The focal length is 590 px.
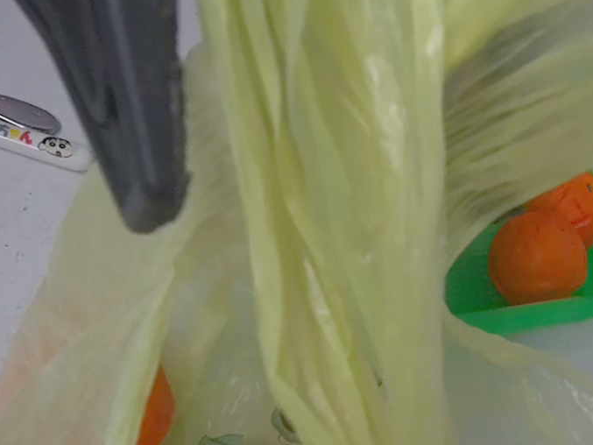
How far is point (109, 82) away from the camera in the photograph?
0.078 metres

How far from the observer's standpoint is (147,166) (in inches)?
3.03

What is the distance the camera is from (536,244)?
0.454m

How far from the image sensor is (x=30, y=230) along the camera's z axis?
367mm

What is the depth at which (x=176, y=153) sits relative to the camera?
0.077m

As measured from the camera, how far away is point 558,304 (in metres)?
0.448
